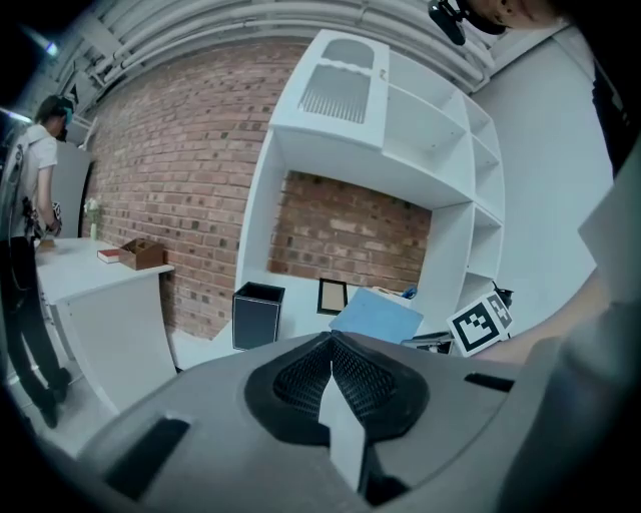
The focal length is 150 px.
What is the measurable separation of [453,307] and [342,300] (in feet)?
1.345

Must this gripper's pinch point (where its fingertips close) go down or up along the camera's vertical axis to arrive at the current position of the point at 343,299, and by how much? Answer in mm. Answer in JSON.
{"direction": "down", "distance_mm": 103}

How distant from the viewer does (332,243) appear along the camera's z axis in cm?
66.0

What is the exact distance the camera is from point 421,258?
2.349 feet

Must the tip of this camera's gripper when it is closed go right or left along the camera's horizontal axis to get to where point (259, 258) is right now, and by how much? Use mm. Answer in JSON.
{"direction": "left", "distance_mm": 215}

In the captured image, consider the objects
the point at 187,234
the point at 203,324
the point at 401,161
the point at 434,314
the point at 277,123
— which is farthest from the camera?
the point at 203,324

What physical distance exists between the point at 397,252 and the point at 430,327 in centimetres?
36.4

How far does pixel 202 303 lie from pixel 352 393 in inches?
33.31

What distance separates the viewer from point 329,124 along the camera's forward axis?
306 millimetres

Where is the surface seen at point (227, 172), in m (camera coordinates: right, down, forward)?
(-0.443, -0.383, 0.577)

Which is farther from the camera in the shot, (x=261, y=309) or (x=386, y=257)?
(x=386, y=257)

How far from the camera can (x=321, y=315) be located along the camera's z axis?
468 mm

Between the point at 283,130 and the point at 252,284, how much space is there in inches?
15.14

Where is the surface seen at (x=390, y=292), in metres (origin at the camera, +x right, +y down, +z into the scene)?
(0.300, 0.165, 0.651)

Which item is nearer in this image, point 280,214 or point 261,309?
point 261,309

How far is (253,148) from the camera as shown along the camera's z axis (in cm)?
57.7

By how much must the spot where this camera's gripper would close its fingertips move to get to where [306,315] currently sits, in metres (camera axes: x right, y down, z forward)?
(-0.062, 0.131, 0.344)

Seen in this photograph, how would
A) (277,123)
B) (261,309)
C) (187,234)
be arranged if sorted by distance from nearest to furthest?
(261,309) → (277,123) → (187,234)

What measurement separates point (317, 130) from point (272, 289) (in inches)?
15.40

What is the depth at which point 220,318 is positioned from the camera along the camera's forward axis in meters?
0.641

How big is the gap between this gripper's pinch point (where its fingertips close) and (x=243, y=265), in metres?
0.312

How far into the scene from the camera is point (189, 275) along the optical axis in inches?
23.75

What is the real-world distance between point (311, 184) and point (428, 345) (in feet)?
2.180

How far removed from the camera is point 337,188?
0.635 m

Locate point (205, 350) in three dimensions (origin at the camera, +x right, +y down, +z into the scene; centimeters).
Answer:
(-22.2, 17.7, 21.4)

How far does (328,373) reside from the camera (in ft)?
0.313

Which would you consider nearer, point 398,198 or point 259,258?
point 259,258
